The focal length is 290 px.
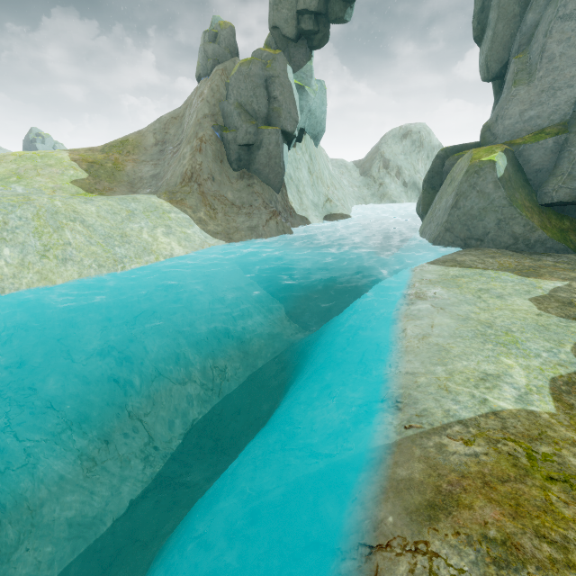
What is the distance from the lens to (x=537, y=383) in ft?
19.3

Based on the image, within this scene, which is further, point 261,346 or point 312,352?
point 261,346

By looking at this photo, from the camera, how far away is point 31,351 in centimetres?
1116

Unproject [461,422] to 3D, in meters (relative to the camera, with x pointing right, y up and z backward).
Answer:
(3.01, -2.33, -5.00)

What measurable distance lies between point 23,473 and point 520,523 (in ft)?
40.2

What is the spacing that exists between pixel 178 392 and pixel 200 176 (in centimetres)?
1733

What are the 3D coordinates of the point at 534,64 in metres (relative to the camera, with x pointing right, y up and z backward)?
(14.10, 12.81, -16.50)

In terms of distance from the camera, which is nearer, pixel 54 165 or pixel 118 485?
pixel 118 485

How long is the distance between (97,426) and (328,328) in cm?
972

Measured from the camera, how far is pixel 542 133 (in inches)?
647

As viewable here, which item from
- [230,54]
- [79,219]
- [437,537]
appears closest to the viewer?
[437,537]

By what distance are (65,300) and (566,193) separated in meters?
25.5

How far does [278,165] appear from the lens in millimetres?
25281

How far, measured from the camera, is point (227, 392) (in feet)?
47.5

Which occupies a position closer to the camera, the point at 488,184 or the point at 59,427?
the point at 59,427

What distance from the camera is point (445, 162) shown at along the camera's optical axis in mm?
22297

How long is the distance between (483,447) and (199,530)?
5.27 metres

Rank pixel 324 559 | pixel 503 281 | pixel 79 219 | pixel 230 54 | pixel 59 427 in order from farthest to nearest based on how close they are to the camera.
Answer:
pixel 230 54 > pixel 79 219 > pixel 503 281 > pixel 59 427 > pixel 324 559

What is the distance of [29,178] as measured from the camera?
70.4 feet

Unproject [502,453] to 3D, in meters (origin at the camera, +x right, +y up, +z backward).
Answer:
(3.18, -2.44, -4.26)

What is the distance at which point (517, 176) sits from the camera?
16.7m

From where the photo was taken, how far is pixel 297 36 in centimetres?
2609

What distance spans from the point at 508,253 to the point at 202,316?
16883mm
